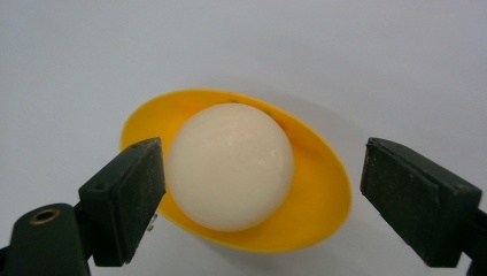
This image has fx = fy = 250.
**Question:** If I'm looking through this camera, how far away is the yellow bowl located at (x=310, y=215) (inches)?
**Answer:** 5

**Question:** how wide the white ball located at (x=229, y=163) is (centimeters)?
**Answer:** 6

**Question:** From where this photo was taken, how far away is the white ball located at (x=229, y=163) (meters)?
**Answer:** 0.12

